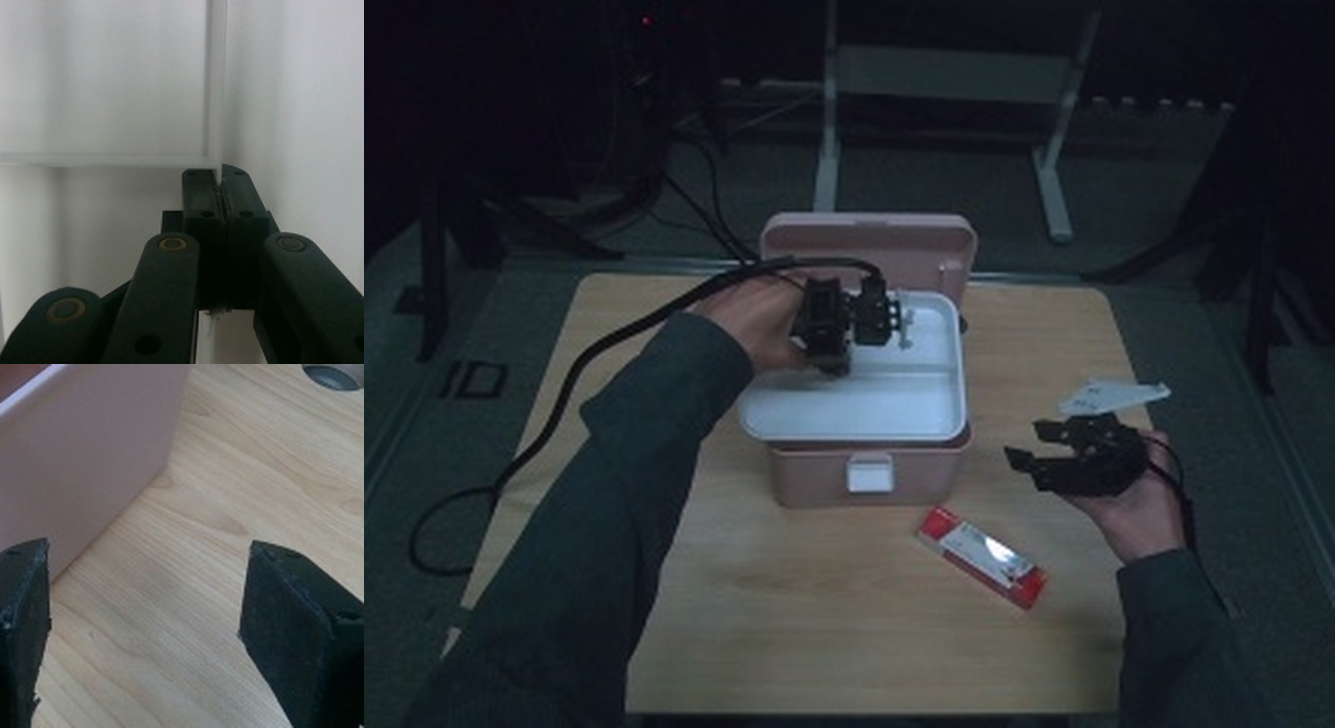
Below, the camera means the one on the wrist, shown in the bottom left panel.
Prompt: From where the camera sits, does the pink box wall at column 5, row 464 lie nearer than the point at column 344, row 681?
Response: no

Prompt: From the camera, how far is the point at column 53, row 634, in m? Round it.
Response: Its depth is about 0.21 m.

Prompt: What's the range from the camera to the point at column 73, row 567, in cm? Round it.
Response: That's 23 cm.

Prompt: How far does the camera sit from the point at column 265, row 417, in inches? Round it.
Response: The point at column 265, row 417 sits about 12 in away.

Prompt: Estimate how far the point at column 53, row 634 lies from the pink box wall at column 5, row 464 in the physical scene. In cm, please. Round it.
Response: Straight line: 11 cm.

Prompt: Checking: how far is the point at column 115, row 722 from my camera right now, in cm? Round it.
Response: The camera is 19 cm from the point at column 115, row 722.

